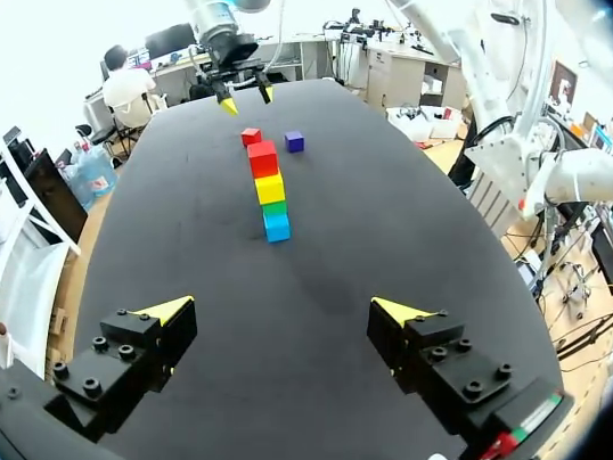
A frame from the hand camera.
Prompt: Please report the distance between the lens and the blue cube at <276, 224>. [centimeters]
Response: Around 30.6 cm.

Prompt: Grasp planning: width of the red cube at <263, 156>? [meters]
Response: Around 0.032 m.

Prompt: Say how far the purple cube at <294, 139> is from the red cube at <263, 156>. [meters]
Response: Around 0.209 m.

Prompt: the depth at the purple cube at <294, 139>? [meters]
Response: Around 0.448 m.

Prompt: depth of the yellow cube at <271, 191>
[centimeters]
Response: Around 27.7 cm.

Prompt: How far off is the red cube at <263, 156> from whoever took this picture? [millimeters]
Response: Around 260 mm.

